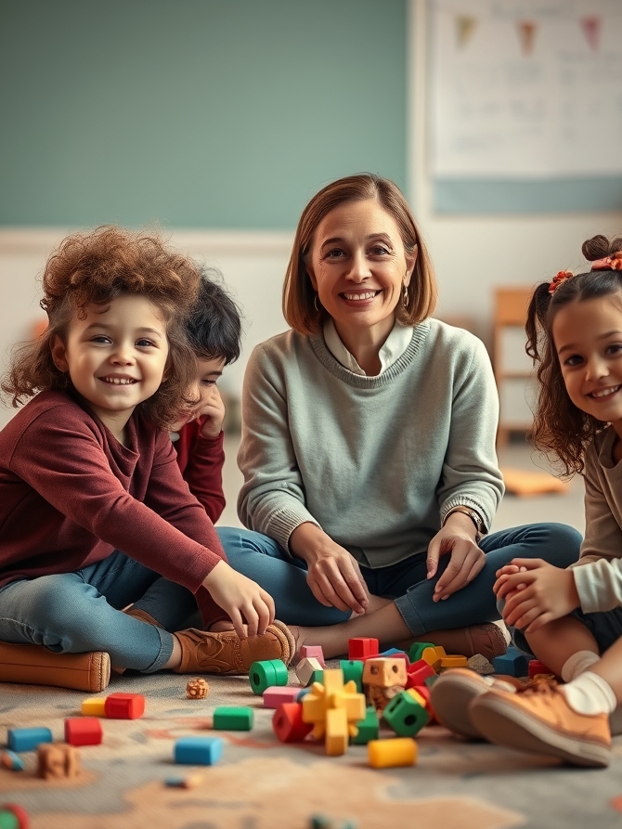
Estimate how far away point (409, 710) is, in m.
1.085
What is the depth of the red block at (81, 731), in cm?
106.1
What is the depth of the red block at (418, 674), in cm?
125.5
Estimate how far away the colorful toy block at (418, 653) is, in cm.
139.6
